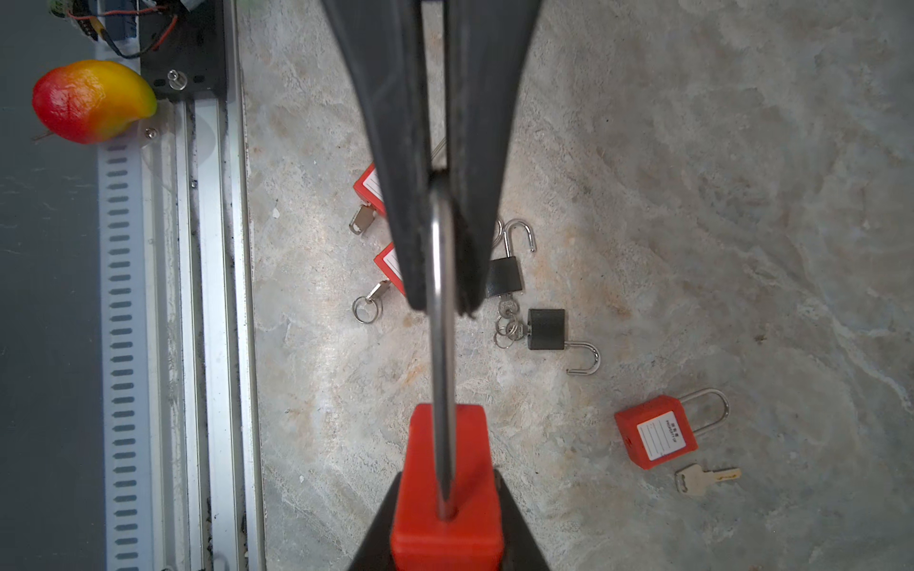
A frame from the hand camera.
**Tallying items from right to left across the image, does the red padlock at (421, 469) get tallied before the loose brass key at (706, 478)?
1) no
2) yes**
1

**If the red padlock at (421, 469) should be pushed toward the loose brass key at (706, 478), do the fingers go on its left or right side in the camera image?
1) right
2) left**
2

